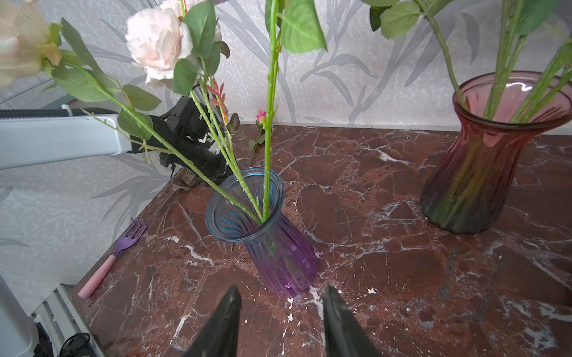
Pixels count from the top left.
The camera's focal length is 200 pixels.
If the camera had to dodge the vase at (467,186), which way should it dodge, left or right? left
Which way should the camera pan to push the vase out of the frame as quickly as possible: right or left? left
